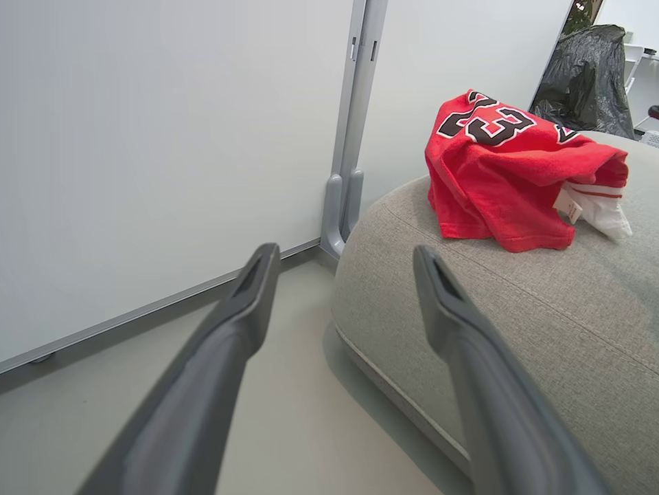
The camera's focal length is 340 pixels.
- Distance from camera: which is greater, the surface at (266, 82) or the surface at (231, 228)?
= surface at (231, 228)
- Depth-wise, the surface at (8, 60) or the surface at (268, 436): which comes first?
= surface at (8, 60)
- 8 in: is the surface at (25, 26) farther than that from the camera? Reply YES or NO.
= YES
- I want to know how far the surface at (338, 271) is from the camera. (Unit: inches) Just the number.
= 20.2
- Tell me the distance from the viewpoint to the surface at (368, 445). (Unit: inches) Just the number.
= 20.0
